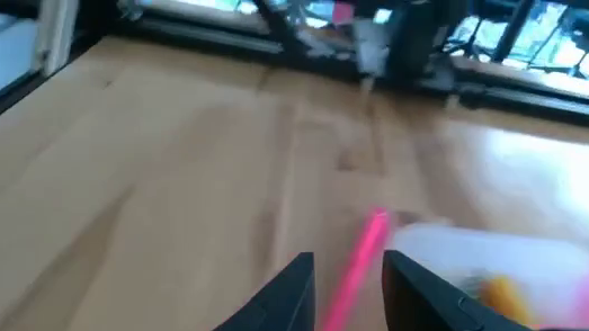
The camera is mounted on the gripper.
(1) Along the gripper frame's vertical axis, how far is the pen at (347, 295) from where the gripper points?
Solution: Down: 0.072 metres.
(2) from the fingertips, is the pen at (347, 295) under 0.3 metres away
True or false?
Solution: True.
